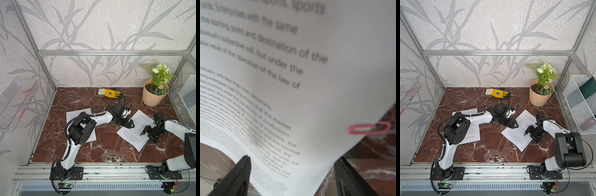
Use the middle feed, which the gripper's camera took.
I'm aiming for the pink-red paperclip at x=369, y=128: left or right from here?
right

